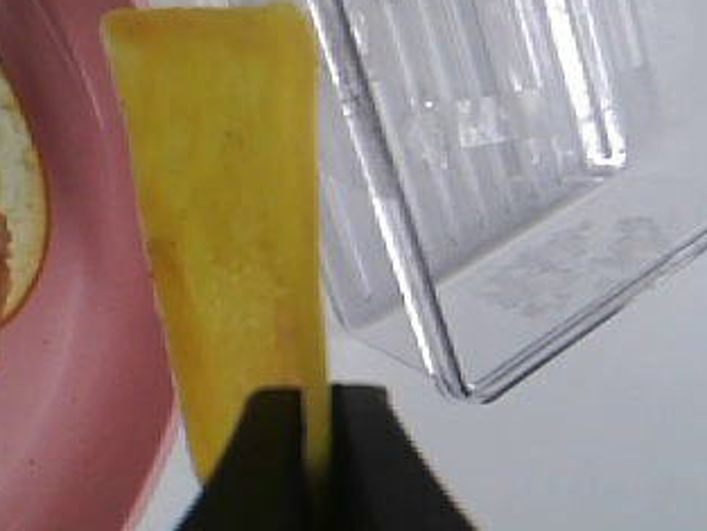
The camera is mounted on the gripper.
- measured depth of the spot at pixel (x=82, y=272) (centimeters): 24.1
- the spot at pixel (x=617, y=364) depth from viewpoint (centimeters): 36.6
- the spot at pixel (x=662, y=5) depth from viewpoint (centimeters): 35.9
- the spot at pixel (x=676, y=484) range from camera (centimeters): 39.0
